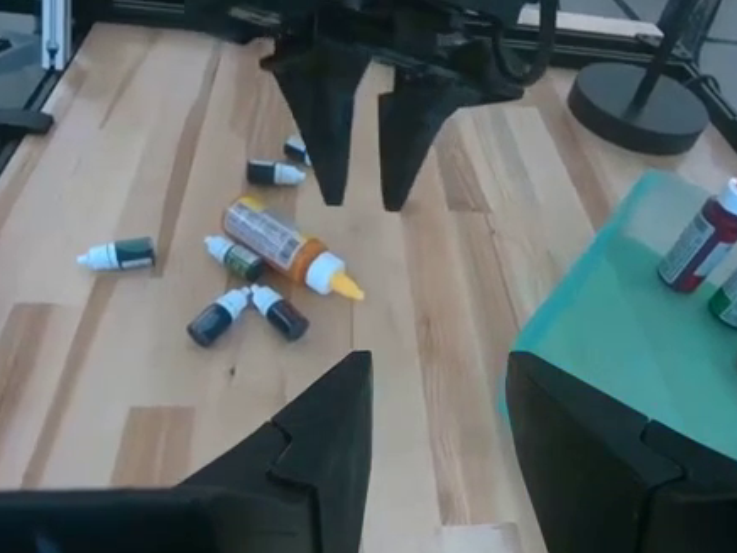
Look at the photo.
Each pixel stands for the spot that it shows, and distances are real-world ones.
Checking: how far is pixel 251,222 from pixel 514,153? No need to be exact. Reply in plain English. My estimate is 29 cm.
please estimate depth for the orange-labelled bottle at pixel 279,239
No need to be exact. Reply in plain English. Depth: 38 cm.
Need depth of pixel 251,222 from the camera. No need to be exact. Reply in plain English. 39 cm, roughly.
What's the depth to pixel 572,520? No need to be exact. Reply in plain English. 8 cm.
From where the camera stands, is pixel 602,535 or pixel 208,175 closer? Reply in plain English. Pixel 602,535 is in front.
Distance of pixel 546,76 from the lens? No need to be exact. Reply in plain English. About 67 cm from the camera.
